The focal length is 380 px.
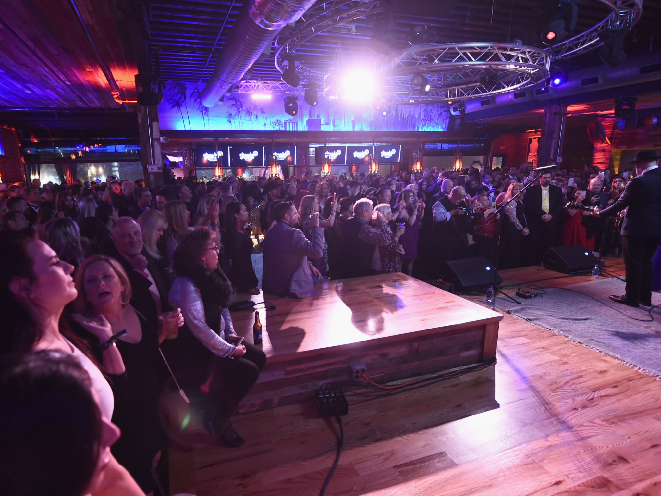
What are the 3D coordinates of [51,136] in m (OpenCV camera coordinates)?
(-9.77, -3.89, 13.33)

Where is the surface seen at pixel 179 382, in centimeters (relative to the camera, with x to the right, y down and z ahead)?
(-89, 79, 224)

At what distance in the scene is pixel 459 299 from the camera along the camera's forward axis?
3560 mm

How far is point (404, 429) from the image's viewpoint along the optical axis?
2.48 metres

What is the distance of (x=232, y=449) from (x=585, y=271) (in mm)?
5655

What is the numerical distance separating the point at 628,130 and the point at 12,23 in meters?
15.5

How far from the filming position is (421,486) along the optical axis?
2.03 m

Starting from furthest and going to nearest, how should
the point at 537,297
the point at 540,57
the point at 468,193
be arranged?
1. the point at 468,193
2. the point at 540,57
3. the point at 537,297

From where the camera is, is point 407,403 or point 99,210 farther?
point 99,210

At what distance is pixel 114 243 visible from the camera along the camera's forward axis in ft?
8.27

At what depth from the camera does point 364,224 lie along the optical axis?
162 inches

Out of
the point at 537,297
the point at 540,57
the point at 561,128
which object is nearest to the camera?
the point at 537,297

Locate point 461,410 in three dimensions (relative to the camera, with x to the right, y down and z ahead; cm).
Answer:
(92, 114, 266)

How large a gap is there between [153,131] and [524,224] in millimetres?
7504

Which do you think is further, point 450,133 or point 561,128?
point 450,133

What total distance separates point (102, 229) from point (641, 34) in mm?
10182

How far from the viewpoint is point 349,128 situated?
1485 centimetres

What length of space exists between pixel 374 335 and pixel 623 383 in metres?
1.97

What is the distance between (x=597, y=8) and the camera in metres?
6.59

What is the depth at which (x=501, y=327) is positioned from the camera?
12.8 feet

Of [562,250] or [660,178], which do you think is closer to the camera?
[660,178]

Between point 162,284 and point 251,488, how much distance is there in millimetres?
1375

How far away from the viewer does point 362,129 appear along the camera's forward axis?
1506cm
